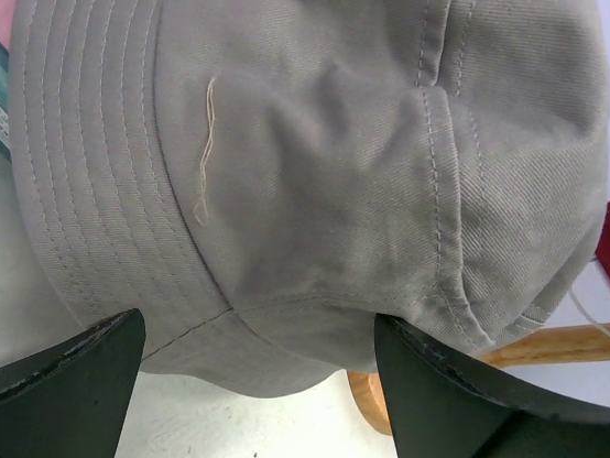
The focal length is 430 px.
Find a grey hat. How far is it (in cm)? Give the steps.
Pixel: (300, 165)
Edge pixels: (19, 198), (606, 198)
Span in pixels = 606 - 19 = 587 px
Actual span ~ 17.3 cm
Depth = focal length * actual span / span in pixels = 430 * 17.3 / 587 = 12.7 cm
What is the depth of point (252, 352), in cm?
17.6
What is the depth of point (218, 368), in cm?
18.5
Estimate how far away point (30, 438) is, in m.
0.081
